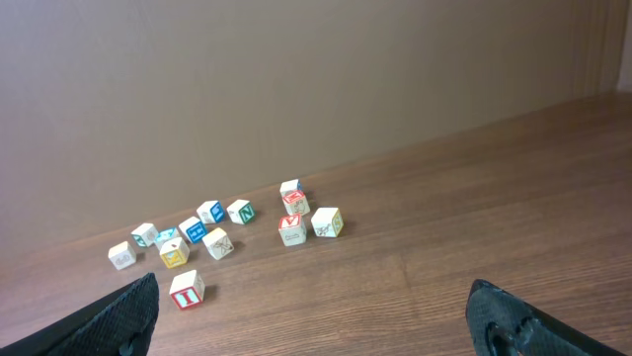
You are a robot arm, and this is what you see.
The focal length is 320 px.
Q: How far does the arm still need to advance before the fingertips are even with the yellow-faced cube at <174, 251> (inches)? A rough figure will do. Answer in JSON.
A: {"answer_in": 12}
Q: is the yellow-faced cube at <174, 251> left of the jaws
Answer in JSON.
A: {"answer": true}
